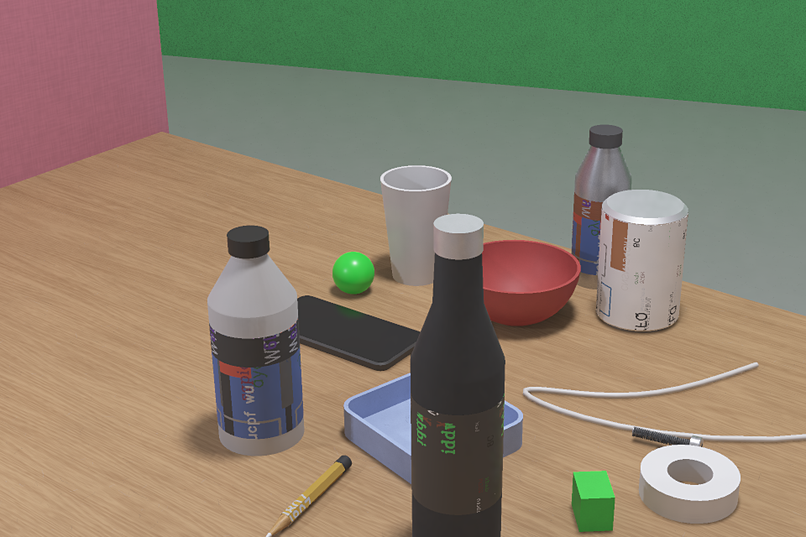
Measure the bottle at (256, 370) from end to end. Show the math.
True span ≈ 17.4 cm
Endpoints: (247, 225), (262, 455)
Apparent span = √((262 − 247)² + (455 − 225)²) = 230 px
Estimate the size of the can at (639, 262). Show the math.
True span ≈ 12.6 cm
Endpoints: (634, 331), (646, 189)
Apparent span = √((646 − 634)² + (331 − 189)²) = 143 px
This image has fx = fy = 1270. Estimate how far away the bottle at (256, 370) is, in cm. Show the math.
Depth = focal length × true span ÷ apparent span = 1270 × 17.4 ÷ 230 = 96.1 cm
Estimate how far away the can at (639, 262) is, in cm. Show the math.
Depth = focal length × true span ÷ apparent span = 1270 × 12.6 ÷ 143 = 111.9 cm
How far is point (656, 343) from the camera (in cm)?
110.0
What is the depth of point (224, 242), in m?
1.309
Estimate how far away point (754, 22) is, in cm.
427.5
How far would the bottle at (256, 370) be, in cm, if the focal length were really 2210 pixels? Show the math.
Depth = focal length × true span ÷ apparent span = 2210 × 17.4 ÷ 230 = 167.2 cm
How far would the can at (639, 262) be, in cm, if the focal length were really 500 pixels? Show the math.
Depth = focal length × true span ÷ apparent span = 500 × 12.6 ÷ 143 = 44.1 cm
